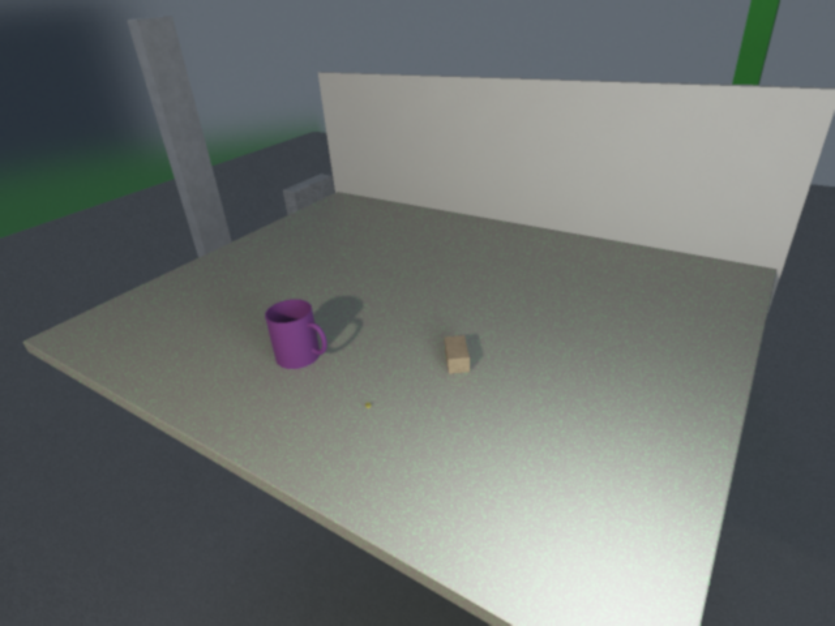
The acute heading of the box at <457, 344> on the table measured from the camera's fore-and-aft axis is 1°.
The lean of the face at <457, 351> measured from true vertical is 89°.
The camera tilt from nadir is 58°.
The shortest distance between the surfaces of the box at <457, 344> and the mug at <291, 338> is 22.5 cm.
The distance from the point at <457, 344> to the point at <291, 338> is 31.2 cm.
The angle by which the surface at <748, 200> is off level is 90°.
